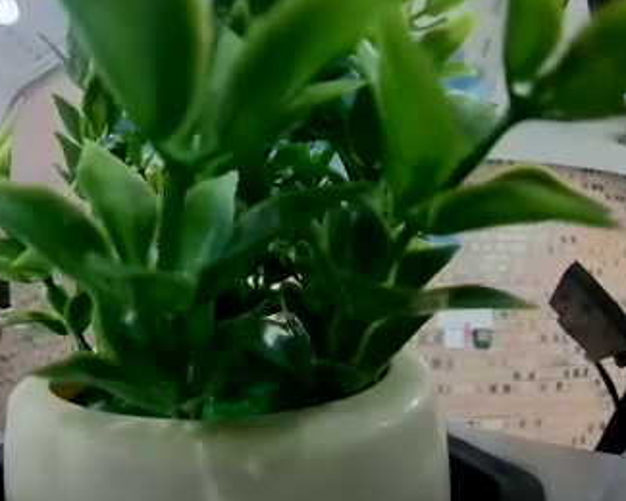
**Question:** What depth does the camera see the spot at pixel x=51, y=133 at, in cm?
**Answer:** The depth is 246 centimetres.

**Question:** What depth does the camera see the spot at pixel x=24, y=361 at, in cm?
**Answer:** The depth is 153 centimetres.

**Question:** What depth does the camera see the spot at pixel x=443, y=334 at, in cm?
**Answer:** The depth is 146 centimetres.

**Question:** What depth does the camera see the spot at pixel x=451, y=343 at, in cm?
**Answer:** The depth is 144 centimetres.

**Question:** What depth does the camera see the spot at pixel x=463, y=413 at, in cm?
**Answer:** The depth is 133 centimetres.

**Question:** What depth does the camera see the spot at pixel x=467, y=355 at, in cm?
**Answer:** The depth is 142 centimetres.

